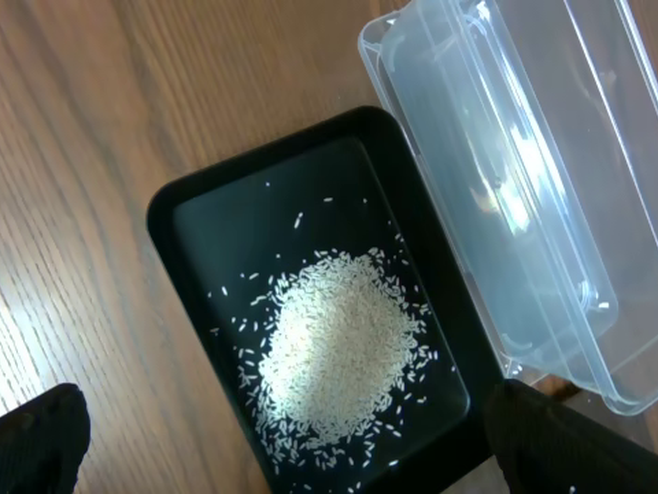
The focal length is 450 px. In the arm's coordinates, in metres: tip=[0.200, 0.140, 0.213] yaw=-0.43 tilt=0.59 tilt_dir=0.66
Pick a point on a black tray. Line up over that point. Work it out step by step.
Black tray: pixel (221, 214)
Where the gripper would land: (189, 315)
Error right in the picture ≈ 0.021 m
Error up in the picture ≈ 0.069 m
Picture right, in the arm's axes = (cos(yaw), sin(yaw)) = (cos(-0.43), sin(-0.43)) = (0.909, -0.417)
Picture up, in the arm's axes = (-sin(yaw), cos(yaw)) = (0.417, 0.909)
Move = error right * picture right + error up * picture up = 0.021 * (0.909, -0.417) + 0.069 * (0.417, 0.909) = (0.048, 0.054) m
Target = tip + move = (0.200, 0.140) + (0.048, 0.054) = (0.248, 0.194) m
Length of the move = sqrt(0.048^2 + 0.054^2) = 0.072 m
Lined up before the move (within 0.02 m)? 0.072 >= 0.02, so no
